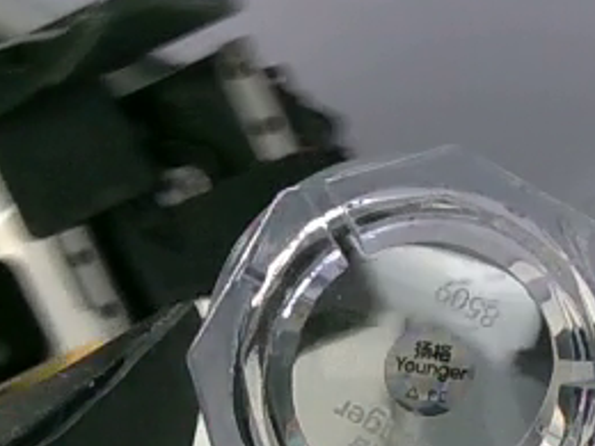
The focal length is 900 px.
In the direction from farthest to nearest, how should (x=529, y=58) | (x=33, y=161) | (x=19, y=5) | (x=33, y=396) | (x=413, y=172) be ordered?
(x=19, y=5), (x=529, y=58), (x=33, y=161), (x=413, y=172), (x=33, y=396)

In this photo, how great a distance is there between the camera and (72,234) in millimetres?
307

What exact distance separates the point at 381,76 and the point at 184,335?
678mm

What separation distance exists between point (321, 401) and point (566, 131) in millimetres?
712

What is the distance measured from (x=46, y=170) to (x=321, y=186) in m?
0.18

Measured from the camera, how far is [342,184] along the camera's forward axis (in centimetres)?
13.3

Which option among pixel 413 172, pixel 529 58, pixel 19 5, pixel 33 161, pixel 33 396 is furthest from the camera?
pixel 19 5

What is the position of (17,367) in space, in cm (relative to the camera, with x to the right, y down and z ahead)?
(-9.0, 4.7, 31.4)

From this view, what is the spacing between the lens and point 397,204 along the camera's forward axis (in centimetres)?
13.2

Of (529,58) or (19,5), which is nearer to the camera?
(529,58)

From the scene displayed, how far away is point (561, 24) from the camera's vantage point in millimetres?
708

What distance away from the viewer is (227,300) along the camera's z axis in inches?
5.06

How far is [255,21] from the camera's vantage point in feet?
2.59

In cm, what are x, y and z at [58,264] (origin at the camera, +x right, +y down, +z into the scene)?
(-7.7, 1.3, 31.2)

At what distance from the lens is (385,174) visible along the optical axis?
132 millimetres

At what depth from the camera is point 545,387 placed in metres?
0.13

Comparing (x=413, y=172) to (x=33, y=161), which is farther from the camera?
(x=33, y=161)

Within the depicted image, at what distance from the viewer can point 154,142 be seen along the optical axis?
0.31 metres

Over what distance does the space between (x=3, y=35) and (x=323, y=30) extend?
0.28 metres

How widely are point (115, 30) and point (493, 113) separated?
601 mm

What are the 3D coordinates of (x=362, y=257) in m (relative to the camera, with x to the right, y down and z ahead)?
(0.010, 0.005, 0.132)

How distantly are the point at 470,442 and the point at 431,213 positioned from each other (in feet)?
0.11

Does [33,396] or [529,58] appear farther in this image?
[529,58]
